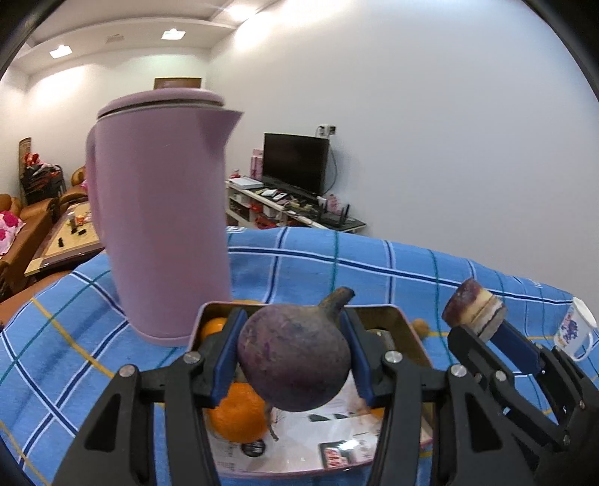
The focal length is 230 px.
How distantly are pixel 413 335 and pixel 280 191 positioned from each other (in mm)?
1889

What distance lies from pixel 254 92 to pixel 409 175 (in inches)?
81.08

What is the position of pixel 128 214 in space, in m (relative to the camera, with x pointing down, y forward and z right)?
(-0.032, 0.139, -0.125)

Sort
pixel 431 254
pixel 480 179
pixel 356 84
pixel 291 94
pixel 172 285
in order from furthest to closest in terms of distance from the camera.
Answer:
pixel 291 94
pixel 356 84
pixel 480 179
pixel 431 254
pixel 172 285

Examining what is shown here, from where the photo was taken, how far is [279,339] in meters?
0.08

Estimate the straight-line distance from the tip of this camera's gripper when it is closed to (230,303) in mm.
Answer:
96

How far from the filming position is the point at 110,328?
0.19m

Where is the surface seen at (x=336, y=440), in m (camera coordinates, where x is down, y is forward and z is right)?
(0.148, 0.137, 0.034)

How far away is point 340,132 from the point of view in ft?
5.07

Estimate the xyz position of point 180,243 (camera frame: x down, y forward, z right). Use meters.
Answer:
(-0.010, 0.169, -0.091)

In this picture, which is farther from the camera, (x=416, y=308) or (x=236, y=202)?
(x=236, y=202)

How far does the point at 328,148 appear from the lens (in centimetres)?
153.7

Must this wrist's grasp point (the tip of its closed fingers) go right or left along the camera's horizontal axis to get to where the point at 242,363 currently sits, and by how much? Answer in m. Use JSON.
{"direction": "left", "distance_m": 0.021}

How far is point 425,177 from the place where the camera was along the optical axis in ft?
3.84

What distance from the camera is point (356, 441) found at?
0.14 metres

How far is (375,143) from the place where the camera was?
1360 millimetres

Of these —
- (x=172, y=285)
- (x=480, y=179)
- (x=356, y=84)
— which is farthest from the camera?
(x=356, y=84)

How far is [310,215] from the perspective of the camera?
152.8 centimetres

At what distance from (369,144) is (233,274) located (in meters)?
1.48

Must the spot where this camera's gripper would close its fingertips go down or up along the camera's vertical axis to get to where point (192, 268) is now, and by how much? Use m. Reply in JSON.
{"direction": "up", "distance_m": 0.024}

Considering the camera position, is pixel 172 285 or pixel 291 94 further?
pixel 291 94

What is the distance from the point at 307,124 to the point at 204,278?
1.95 metres

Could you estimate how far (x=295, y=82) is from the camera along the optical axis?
1.70 m

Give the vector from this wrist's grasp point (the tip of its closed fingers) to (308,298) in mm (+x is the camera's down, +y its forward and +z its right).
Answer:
(19, 153, 19)

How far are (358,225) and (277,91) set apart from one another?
1.63 metres

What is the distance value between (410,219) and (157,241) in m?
1.47

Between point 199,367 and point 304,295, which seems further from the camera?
point 304,295
